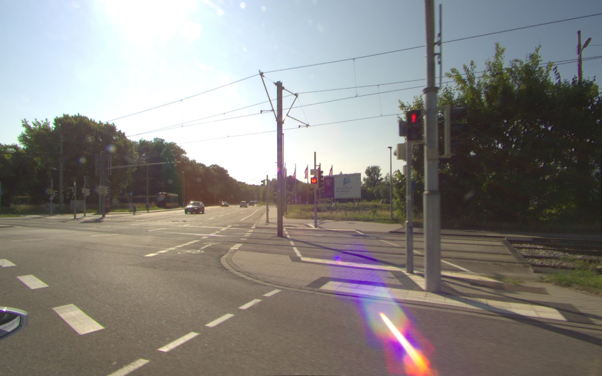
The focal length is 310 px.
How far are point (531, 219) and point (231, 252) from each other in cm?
1858

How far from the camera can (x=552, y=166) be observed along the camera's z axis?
56.7 feet

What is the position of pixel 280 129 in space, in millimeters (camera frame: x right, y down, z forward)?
(-1020, -3003, 14935)

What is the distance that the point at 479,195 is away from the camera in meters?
20.0

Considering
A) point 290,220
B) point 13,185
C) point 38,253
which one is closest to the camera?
point 38,253

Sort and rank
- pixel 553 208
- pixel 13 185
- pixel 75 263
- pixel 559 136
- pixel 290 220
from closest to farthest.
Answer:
pixel 75 263 → pixel 559 136 → pixel 553 208 → pixel 290 220 → pixel 13 185

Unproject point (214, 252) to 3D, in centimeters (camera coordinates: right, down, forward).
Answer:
(-270, 177, 961)

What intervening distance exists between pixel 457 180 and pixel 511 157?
3239 millimetres

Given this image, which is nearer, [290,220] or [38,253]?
[38,253]

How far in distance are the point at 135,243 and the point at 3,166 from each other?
6627cm

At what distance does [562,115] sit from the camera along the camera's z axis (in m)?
16.5

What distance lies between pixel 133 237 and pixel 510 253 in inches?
611

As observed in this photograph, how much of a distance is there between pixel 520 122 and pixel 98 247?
21.9m

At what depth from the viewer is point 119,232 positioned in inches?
688

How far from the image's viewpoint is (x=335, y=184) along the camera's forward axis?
55.1 meters

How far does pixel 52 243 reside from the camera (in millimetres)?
11824

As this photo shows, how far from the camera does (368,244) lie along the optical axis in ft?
40.0

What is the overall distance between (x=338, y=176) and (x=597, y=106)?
1571 inches

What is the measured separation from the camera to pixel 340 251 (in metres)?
10.5

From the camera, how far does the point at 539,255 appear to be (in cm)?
967

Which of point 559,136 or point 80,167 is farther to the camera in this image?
point 80,167

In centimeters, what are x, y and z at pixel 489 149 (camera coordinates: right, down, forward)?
(1183, -267, 1930)

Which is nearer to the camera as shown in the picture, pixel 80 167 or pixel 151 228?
pixel 151 228
